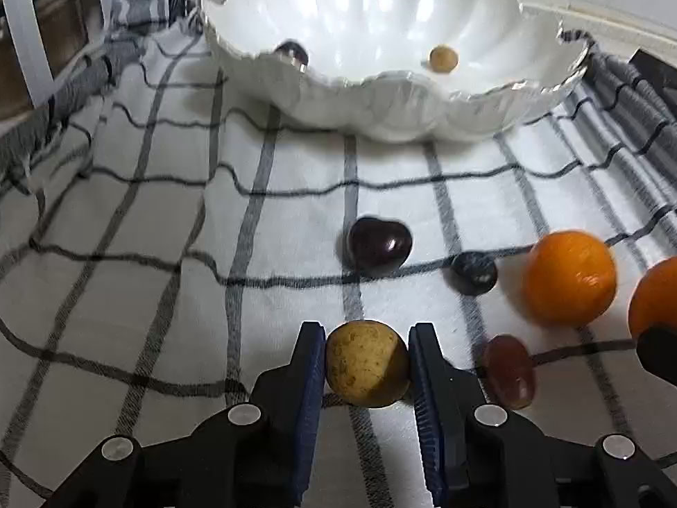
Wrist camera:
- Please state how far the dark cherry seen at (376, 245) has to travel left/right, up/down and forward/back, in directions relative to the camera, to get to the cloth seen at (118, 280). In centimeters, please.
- left 12.5 centimetres / down 1.8 centimetres / back 0.4 centimetres
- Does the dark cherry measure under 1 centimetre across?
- nope
